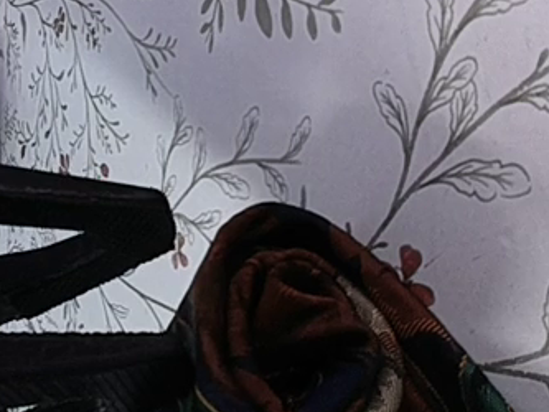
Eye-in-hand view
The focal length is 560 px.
The camera is separated from the small coil at [290, 355] by 3.8 in.
The camera is separated from the surface at [533, 70] by 3.4 in.
The camera is separated from the surface at [106, 307] by 8.9 in.
The camera is separated from the surface at [70, 51] by 9.6 in.
The camera is separated from the surface at [320, 18] by 4.8 in.
The camera is separated from the surface at [378, 330] by 4.1 in.
The distance between the camera and the surface at [79, 152] comes out to 9.5 in.
From where the picture was taken, the surface at [358, 32] is about 4.5 in away.
